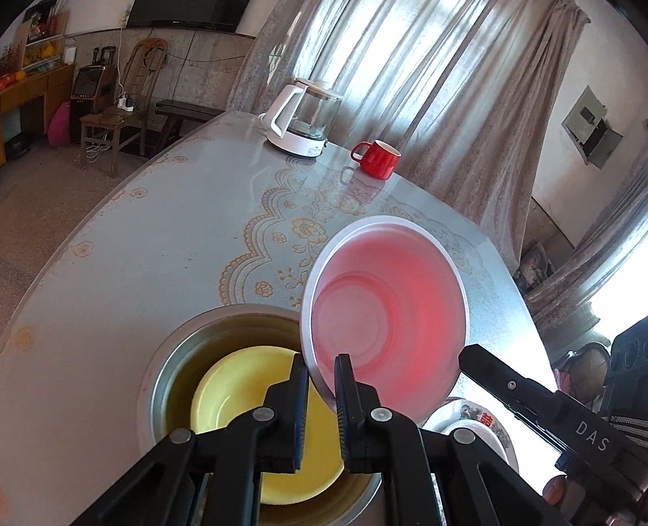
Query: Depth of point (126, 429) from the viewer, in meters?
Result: 0.132 meters
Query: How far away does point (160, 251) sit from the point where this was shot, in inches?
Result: 10.1 inches
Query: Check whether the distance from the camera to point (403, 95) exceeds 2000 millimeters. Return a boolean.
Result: false
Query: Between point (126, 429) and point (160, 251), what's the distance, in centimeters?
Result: 18.7 centimeters
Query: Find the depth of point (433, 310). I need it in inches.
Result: 6.8 inches
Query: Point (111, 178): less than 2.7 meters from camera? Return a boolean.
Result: true
